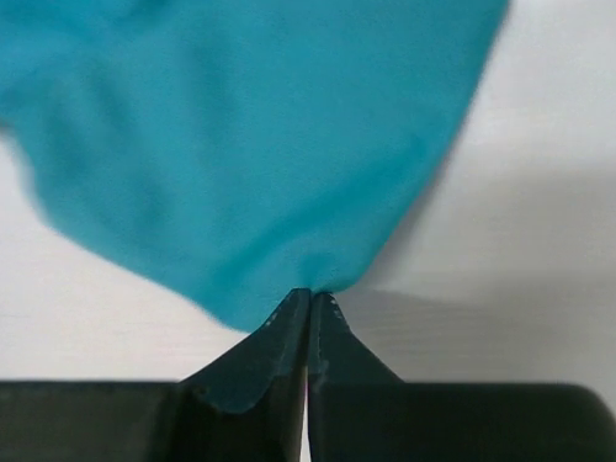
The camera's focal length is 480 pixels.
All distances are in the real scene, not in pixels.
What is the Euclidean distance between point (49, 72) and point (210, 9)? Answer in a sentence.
As the crow flies, point (49, 72) to point (210, 9) is 0.070m.
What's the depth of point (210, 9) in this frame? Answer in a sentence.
Point (210, 9) sits 0.152m from the camera.
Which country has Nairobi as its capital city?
Kenya
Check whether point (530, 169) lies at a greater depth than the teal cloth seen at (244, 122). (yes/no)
No
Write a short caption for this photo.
Gripper reaching a teal cloth
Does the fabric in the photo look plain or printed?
It looks plain, with no printed pattern on it.
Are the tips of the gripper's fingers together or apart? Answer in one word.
Together
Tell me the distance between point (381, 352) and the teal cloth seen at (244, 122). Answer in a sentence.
The vector from point (381, 352) to the teal cloth seen at (244, 122) has a length of 0.093m.
